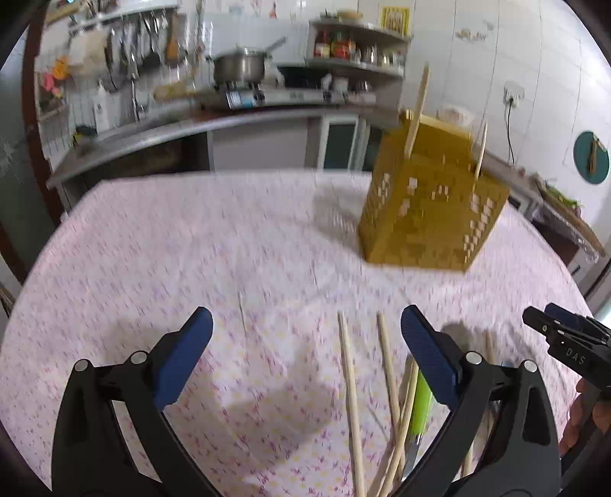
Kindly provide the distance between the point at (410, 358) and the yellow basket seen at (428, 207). 145 mm
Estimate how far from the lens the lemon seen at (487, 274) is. no lemon in view
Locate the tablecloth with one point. (191, 249)
